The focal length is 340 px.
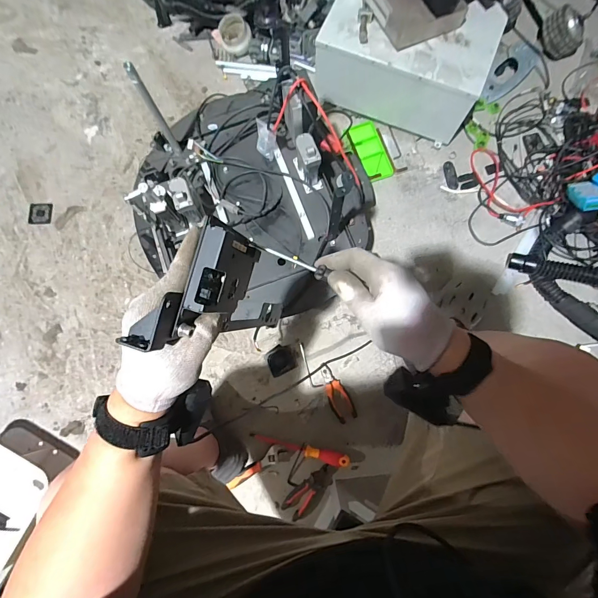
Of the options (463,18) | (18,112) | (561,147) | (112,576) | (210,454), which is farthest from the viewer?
(18,112)

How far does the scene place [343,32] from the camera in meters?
0.853

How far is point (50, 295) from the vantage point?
0.970 meters

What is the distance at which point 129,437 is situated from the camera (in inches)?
11.82

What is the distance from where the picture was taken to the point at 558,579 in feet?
1.124

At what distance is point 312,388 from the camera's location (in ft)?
2.941

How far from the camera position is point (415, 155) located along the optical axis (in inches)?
39.65

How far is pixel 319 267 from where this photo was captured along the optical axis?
35.0cm

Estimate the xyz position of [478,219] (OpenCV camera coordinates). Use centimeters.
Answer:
(50.9, -22.6, 96.8)

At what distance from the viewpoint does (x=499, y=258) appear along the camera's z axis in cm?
93.5

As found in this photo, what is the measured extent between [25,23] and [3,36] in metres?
0.083

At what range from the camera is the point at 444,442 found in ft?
1.527

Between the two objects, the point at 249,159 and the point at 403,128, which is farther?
the point at 403,128

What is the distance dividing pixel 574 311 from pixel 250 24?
1.228 meters

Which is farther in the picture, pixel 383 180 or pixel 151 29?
pixel 151 29

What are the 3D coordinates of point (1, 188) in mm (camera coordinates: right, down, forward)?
(-908, -338, 1041)

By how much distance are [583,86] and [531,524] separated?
4.007 feet

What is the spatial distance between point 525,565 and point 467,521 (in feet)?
0.201

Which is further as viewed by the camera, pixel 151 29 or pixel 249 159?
pixel 151 29

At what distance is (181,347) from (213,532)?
10.82 inches

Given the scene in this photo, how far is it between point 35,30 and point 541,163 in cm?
165.3

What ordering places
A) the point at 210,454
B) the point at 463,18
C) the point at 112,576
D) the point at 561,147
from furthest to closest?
the point at 561,147 → the point at 463,18 → the point at 210,454 → the point at 112,576

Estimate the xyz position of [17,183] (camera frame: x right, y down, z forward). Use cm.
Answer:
(-86.0, -35.3, 104.2)
